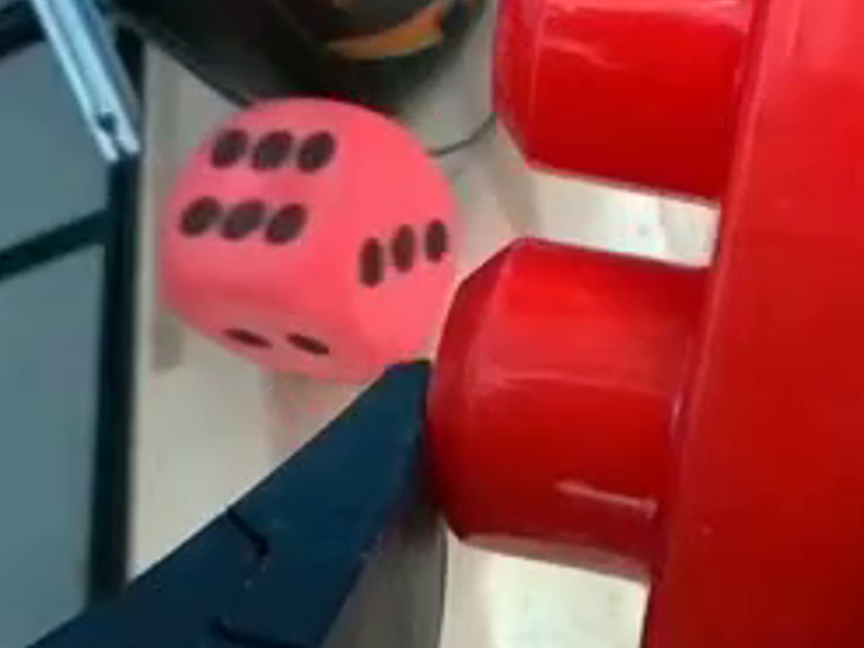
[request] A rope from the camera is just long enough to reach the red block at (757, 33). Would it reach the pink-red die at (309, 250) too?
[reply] no
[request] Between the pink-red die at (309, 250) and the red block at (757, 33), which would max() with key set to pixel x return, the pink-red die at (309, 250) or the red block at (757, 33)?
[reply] the red block
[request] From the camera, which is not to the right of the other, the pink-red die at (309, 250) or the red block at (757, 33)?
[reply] the pink-red die
